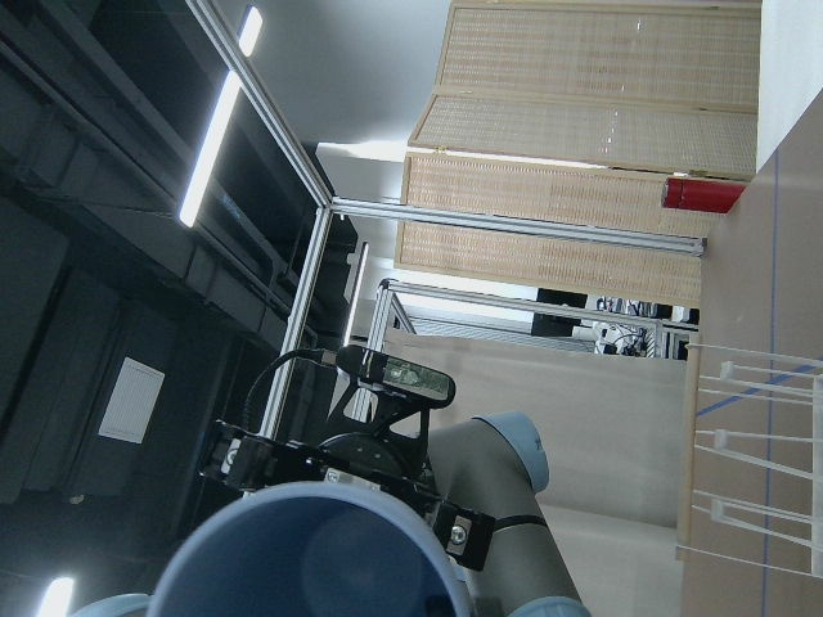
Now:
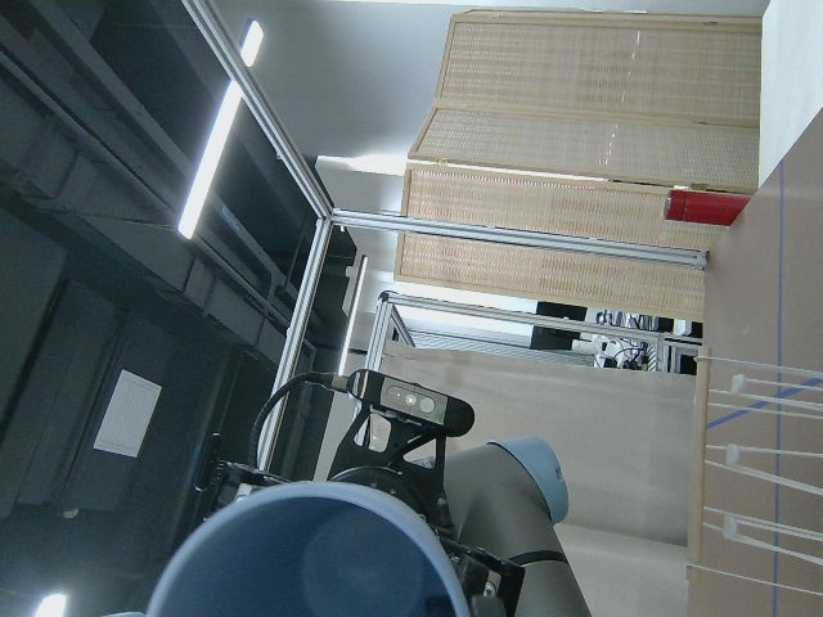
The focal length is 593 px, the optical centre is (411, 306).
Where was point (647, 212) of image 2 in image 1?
[645, 200]
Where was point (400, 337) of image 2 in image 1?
[401, 324]
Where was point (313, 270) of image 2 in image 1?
[313, 258]
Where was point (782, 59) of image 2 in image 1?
[780, 46]
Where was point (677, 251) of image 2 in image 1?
[673, 238]
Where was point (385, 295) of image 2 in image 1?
[385, 282]
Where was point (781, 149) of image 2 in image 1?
[777, 136]
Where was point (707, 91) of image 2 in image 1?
[708, 78]
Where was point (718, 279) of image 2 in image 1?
[714, 266]
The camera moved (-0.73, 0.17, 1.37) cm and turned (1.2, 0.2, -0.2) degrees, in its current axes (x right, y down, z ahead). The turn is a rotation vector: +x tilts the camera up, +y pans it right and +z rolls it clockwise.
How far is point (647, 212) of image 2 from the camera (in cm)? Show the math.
Same point in image 1: (645, 200)
Lens distortion: small
Without the rotation = (645, 200) rotated by (-1.2, -0.2, 0.2) degrees = (642, 214)
Disparity in x = 642 − 647 = -5 px, too small to triangulate
Depth ≈ 179.1 cm
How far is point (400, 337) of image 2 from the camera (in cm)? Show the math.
Same point in image 1: (401, 324)
Lens distortion: small
Without the rotation = (401, 324) rotated by (-1.2, -0.2, 0.2) degrees = (399, 336)
Disparity in x = 399 − 400 = -1 px, too small to triangulate
Depth ≈ 223.1 cm
